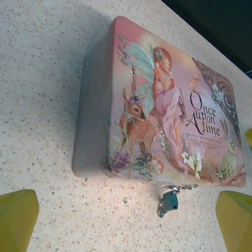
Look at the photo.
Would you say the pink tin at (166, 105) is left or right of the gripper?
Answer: right
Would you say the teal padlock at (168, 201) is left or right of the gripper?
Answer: right
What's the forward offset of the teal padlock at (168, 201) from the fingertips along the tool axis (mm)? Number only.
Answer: 138
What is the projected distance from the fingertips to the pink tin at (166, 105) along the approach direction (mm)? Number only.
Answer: 155
